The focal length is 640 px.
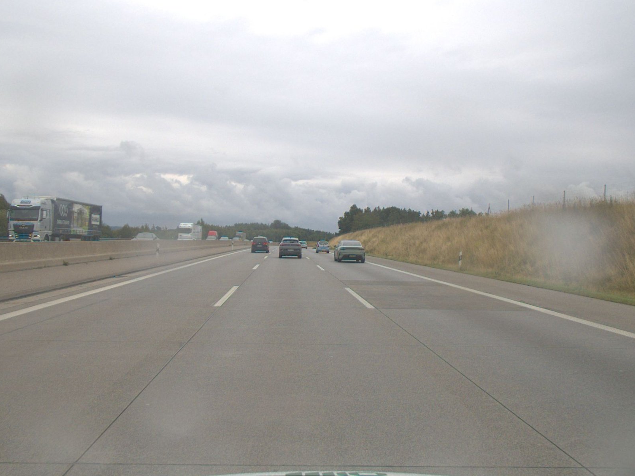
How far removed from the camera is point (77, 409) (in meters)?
5.61

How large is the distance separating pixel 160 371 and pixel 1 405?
190 centimetres

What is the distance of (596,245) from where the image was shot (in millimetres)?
28979

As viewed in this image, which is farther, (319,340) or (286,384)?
(319,340)

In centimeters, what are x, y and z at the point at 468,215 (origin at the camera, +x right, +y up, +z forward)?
(1398, 197, 5980)

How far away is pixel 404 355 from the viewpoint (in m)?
8.61

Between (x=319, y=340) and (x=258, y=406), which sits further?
(x=319, y=340)

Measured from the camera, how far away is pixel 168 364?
7706mm

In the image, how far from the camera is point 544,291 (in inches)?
781

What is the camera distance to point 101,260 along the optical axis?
97.0 feet

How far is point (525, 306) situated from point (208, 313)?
7493mm

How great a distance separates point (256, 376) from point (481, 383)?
245 cm

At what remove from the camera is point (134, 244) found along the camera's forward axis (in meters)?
36.8

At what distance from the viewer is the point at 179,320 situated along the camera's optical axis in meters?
11.6

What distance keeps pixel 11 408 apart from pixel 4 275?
49.0ft

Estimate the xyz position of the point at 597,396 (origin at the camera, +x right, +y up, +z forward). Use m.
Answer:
(2.81, -1.51, 6.51)

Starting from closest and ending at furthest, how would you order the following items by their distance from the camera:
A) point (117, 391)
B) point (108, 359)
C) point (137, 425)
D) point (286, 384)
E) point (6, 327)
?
point (137, 425), point (117, 391), point (286, 384), point (108, 359), point (6, 327)

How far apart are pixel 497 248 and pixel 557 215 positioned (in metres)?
4.39

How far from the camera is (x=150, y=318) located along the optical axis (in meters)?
11.9

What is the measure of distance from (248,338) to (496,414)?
4.85m

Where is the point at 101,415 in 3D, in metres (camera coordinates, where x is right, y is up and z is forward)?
(-1.85, -1.45, 5.44)

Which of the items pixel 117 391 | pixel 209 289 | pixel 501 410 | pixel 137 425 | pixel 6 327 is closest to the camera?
pixel 137 425

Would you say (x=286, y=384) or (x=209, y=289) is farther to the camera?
(x=209, y=289)
